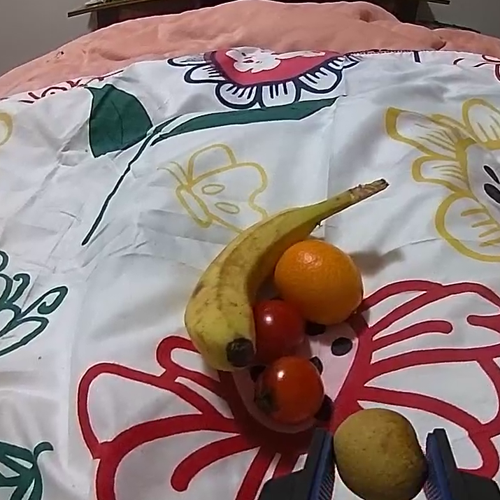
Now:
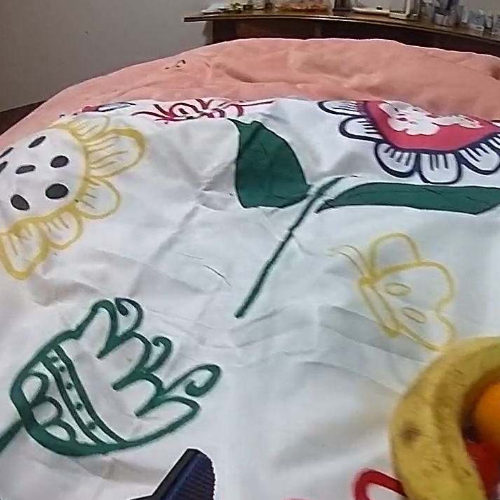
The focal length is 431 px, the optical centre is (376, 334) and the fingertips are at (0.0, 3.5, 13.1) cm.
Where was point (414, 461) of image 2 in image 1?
[193, 307]
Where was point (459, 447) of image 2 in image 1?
[237, 290]
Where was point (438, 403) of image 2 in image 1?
[228, 263]
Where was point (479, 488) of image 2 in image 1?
[244, 316]
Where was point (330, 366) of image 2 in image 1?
[143, 255]
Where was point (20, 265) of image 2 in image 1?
out of view
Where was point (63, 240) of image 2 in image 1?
out of view
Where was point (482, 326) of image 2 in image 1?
[291, 207]
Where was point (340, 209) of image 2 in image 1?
[172, 138]
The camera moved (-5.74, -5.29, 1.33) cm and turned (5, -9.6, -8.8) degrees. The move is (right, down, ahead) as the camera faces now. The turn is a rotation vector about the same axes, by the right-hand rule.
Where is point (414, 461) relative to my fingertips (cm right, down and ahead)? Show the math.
In image 1: (193, 307)
Lens distortion: too large to triangulate
Depth by eye ≈ 15.7 cm
Right of the camera ≈ 1.4 cm
Down from the camera ≈ 4.8 cm
From the fingertips = (right, down, depth) − fingertips = (1.4, 4.8, 15.7) − (0.0, 3.5, 13.1) = (1.4, 1.3, 2.6) cm
Is that point where the fingertips would close? no
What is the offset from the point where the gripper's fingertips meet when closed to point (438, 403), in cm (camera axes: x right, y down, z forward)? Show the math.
In image 1: (228, 263)
Lens distortion: small
Without the rotation = (228, 263) rotated by (-5, 9.6, 8.8) degrees = (315, 288)
Parallax in x = 315 − 438 = -123 px
Pixels from centre = 315 − 376 = -61 px
Depth = (focal length × move right − pixels from centre × move ahead) / parallax = (431 × (-5.74) − (-61) × 1.33) / (-123) = (-2473.94 − (-81.13)) / (-123) = -2392.81 / (-123) = 19.5 cm
Right of the camera = (x − centre x) × depth / focal length = (438 − 376) × 19.5 / 431 = 2.8 cm
Down from the camera = (y − centre y) × depth / focal length = (403 − 334) × 19.5 / 431 = 3.1 cm
From the fingertips = (right, down, depth) − fingertips = (2.8, 3.1, 19.5) − (0.0, 3.5, 13.1) = (2.8, -0.4, 6.4) cm
Is that point where the fingertips would close? no
